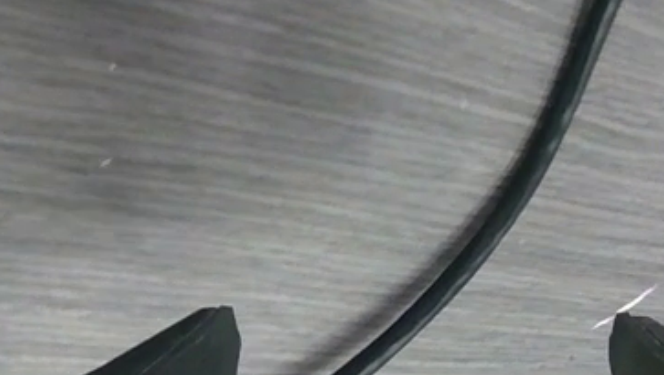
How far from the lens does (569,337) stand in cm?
23.1

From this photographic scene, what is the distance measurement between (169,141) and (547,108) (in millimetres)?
95

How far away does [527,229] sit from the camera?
21.2 centimetres

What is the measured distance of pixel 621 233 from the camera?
0.224 metres

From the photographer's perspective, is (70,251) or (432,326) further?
(432,326)

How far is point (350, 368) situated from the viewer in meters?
0.202

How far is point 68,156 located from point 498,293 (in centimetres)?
11.6

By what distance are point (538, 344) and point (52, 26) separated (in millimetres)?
154

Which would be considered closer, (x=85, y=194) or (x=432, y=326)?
(x=85, y=194)

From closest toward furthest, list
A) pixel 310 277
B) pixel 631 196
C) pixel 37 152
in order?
pixel 37 152 < pixel 310 277 < pixel 631 196

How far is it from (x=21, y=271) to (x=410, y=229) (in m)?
0.088

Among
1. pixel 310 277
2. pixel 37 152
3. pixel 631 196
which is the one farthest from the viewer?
pixel 631 196

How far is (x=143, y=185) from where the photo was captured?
0.565ft

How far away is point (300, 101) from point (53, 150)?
0.051 m

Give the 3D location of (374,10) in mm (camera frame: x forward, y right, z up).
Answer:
(177, 10, 39)

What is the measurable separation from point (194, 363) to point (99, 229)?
0.056 m

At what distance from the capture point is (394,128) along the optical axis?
18.8cm

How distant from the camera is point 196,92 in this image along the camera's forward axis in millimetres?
170

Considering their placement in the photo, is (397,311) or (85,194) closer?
(85,194)

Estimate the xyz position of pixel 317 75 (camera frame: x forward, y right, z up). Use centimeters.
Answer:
(17.7, -0.3, 2.4)

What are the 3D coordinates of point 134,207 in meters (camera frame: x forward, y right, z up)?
(0.173, -0.041, -0.005)

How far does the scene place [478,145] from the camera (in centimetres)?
19.7

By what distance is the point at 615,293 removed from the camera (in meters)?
0.231
